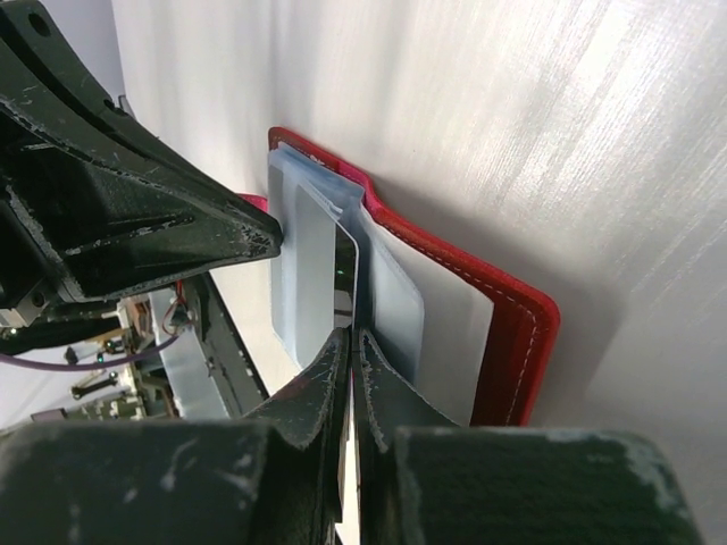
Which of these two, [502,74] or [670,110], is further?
[502,74]

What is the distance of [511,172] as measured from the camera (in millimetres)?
101

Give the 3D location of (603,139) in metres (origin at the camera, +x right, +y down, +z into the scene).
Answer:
(0.045, -0.025, 0.082)

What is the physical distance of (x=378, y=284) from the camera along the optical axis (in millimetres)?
135

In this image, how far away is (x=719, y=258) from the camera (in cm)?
7.1

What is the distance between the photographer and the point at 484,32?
98mm

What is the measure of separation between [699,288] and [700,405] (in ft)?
0.070

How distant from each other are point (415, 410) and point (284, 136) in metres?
0.146

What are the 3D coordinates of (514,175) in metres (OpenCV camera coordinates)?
(0.034, -0.023, 0.100)

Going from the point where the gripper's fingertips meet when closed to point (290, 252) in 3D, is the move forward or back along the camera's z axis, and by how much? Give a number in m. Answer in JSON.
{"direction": "forward", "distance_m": 0.040}

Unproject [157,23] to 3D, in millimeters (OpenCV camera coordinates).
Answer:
(-164, -202, 350)

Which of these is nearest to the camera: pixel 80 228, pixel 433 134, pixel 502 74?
pixel 502 74

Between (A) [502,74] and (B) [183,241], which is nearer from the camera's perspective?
(A) [502,74]

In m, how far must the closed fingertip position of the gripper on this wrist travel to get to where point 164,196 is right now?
0.089

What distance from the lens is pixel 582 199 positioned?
0.088 meters

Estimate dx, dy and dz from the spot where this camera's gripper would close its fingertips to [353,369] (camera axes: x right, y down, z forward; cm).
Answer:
(0.1, 0.3, -3.9)

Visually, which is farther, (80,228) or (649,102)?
(80,228)

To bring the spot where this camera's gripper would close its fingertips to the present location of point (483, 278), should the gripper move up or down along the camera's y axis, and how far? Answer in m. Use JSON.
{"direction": "up", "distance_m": 0.020}

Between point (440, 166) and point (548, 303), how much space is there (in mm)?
47

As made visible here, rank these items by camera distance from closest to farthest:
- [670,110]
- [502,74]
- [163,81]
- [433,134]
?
[670,110] < [502,74] < [433,134] < [163,81]

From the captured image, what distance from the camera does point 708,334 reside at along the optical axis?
0.074 m

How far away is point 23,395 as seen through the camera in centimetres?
299.5

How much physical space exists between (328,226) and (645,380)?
0.102 meters

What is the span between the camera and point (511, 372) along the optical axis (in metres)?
0.105

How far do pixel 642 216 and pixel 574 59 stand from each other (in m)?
0.032

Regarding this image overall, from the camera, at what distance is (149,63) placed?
41.0 cm

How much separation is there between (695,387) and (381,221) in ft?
0.275
